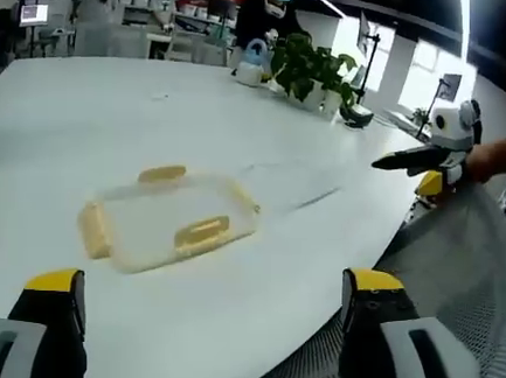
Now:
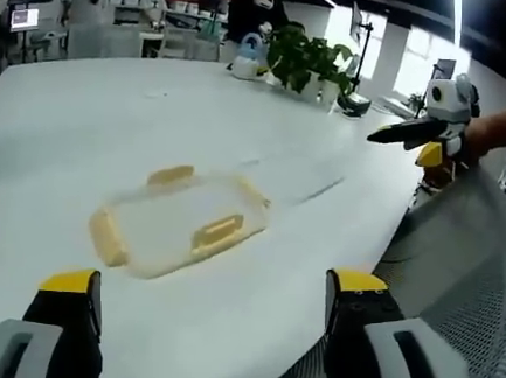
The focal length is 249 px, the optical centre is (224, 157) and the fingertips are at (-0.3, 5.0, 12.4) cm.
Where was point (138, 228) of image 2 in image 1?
[126, 223]
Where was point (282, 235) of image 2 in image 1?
[271, 240]
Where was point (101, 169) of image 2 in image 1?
[95, 165]
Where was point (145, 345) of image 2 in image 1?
[123, 339]
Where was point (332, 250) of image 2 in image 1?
[323, 258]
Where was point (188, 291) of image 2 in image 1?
[169, 288]
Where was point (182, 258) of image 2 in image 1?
[167, 255]
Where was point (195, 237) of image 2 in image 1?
[180, 235]
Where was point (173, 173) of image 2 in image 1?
[164, 172]
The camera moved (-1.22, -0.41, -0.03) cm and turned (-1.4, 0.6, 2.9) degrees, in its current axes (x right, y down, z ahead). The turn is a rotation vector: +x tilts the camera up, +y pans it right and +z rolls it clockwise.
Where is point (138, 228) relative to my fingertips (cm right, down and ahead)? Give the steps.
In image 1: (126, 223)
Lens distortion: too large to triangulate
Depth ≈ 23.2 cm
Right of the camera ≈ -8.6 cm
Down from the camera ≈ 7.1 cm
From the fingertips = (right, down, depth) − fingertips = (-8.6, 7.1, 23.2) − (-0.3, 5.0, 12.4) = (-8.3, 2.1, 10.8) cm
Between the fingers? no
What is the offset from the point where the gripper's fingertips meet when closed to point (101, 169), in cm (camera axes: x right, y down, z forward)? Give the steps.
In image 1: (95, 165)
Lens distortion: too large to triangulate
Depth ≈ 29.8 cm
Right of the camera ≈ -16.2 cm
Down from the camera ≈ 1.7 cm
From the fingertips = (right, down, depth) − fingertips = (-16.2, 1.7, 29.8) − (-0.3, 5.0, 12.4) = (-15.9, -3.3, 17.4) cm
Between the fingers? no
